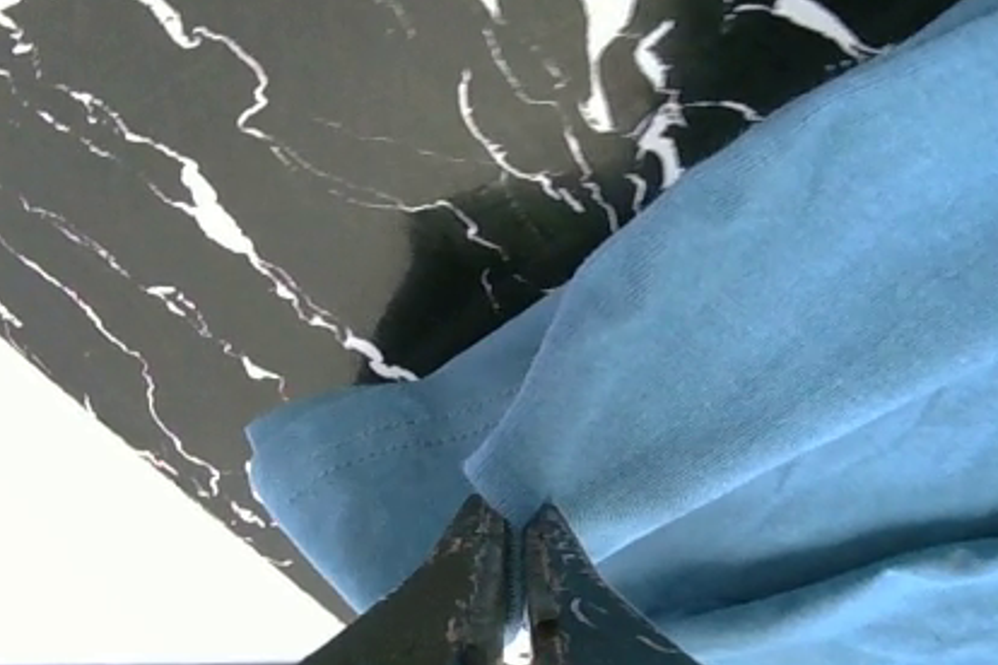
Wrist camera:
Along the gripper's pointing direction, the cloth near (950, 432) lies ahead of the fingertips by 5.5cm.
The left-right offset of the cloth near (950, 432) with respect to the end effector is 10.0cm to the right.
